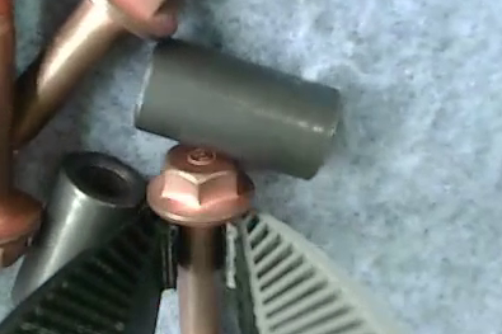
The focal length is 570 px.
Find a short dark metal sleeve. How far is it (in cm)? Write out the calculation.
Location: (270, 118)
Endpoints: (145, 81), (332, 139)
Apparent size = √((332 − 145)² + (139 − 81)²) = 196 px
True size ≈ 3.5 cm
Depth = focal length × true size ÷ apparent size = 570 × 3.5 ÷ 196 = 10.2 cm
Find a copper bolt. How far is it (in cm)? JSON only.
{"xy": [200, 191], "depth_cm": 10.4}
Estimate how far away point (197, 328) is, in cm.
12.2
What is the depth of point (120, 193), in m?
0.12
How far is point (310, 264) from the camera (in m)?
0.10
